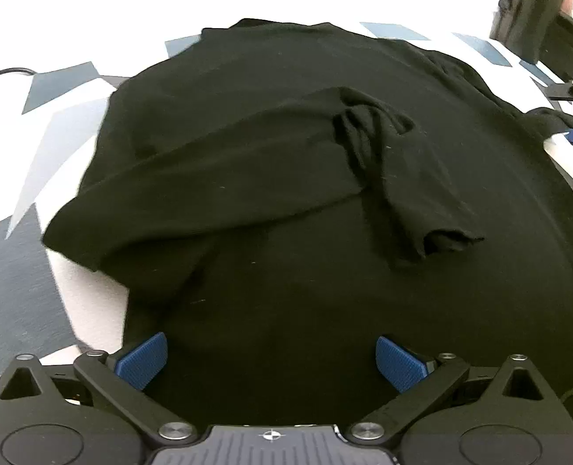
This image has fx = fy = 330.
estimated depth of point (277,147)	0.200 m
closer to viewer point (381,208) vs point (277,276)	point (277,276)
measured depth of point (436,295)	0.166 m
